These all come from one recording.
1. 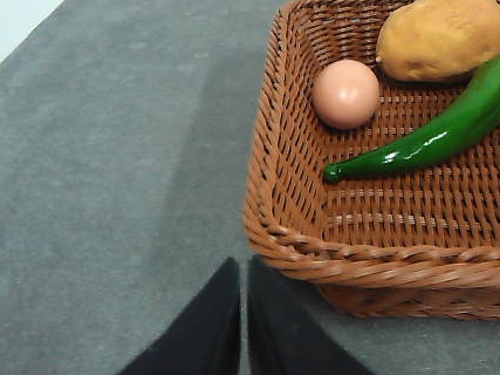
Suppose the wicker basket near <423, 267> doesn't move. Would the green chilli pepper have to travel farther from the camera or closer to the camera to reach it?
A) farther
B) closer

B

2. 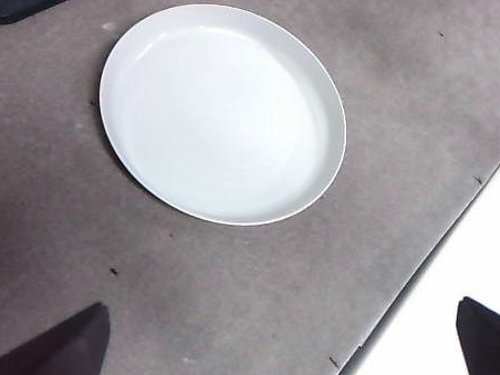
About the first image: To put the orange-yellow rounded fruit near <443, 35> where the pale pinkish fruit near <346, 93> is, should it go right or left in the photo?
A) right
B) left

B

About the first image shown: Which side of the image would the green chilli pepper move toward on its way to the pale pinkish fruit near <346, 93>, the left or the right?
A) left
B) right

A

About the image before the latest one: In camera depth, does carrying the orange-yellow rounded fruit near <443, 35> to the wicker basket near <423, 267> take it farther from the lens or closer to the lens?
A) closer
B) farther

A

